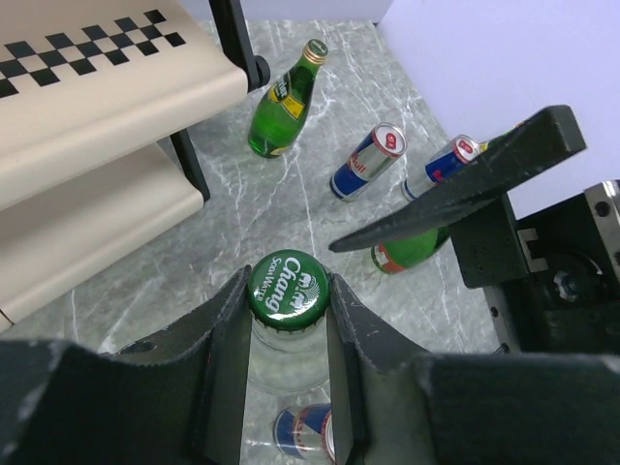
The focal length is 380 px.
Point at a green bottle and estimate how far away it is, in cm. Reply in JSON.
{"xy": [394, 257], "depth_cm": 53.3}
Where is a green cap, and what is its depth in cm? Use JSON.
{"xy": [289, 283], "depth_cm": 12.6}
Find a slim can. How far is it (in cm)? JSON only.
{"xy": [382, 147], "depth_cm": 49.0}
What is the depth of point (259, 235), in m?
0.51
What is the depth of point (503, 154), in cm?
15.7
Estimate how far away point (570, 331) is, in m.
0.17
